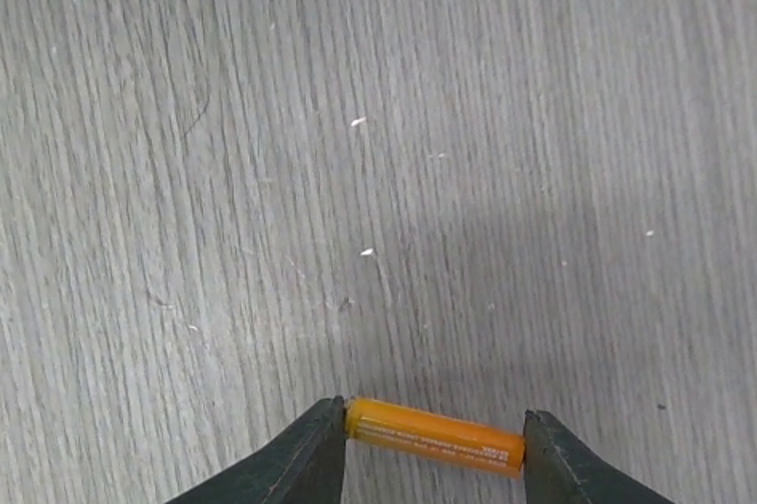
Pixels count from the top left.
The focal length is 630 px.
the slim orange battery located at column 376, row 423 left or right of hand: left
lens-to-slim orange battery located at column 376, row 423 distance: 15 cm
